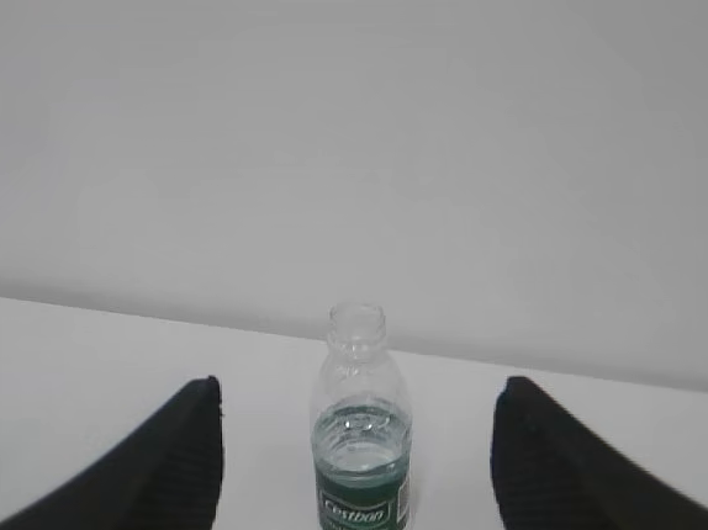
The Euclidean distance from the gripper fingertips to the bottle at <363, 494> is 9 inches.
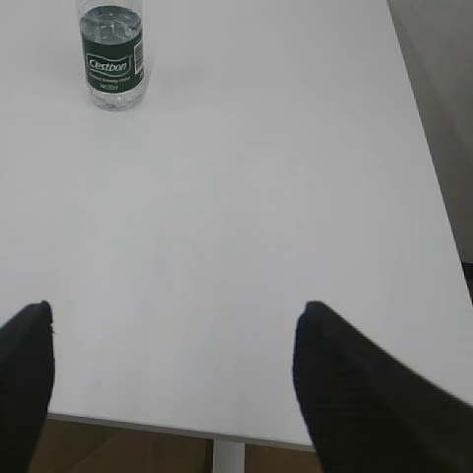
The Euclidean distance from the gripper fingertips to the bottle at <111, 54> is 14 inches.
